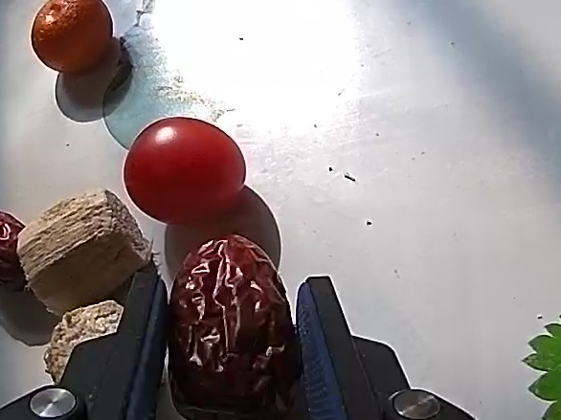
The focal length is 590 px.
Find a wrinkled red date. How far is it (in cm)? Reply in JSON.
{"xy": [236, 364], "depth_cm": 10.7}
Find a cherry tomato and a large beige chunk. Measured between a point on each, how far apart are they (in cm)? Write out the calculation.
Cherry tomato: pixel (184, 170), depth ~ 15.1 cm
Large beige chunk: pixel (82, 248), depth ~ 14.8 cm
Difference across the image ~ 3.3 cm
Depth difference = 15.1 - 14.8 = 0.3 cm
Total distance = sqrt(difference across the image**2 + depth difference**2) = sqrt(3.3**2 + 0.3**2) = 3.3 cm
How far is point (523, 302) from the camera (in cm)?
11.8
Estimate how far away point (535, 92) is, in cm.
14.8
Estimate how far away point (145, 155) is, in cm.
15.5
